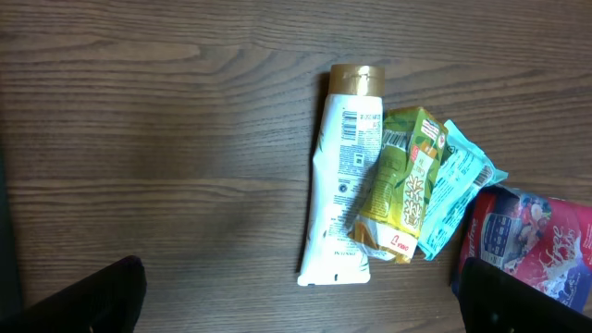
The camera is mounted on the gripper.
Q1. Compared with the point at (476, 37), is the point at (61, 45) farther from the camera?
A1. No.

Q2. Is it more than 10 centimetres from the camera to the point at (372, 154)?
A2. Yes.

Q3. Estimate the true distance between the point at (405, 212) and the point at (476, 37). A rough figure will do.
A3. 22 centimetres.

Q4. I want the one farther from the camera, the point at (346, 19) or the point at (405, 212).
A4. The point at (346, 19).

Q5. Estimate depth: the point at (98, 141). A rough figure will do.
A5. 27 centimetres.

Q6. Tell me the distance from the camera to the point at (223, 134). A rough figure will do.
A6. 28 centimetres.

